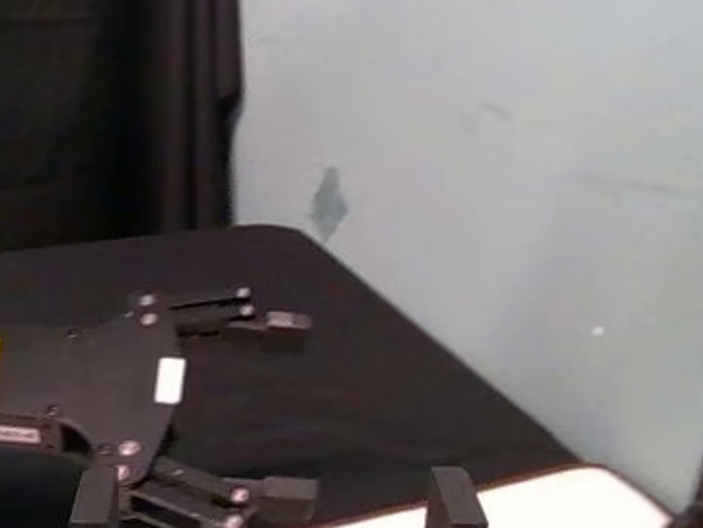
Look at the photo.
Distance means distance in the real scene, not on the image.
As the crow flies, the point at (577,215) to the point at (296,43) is 0.413 m.
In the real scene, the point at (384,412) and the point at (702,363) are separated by 0.191 m, point to point.
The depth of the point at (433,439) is 0.497 m.
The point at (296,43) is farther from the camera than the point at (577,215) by 0.305 m.
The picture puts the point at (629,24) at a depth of 0.440 m.
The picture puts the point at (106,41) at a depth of 0.909 m.
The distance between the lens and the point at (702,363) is 0.427 m.
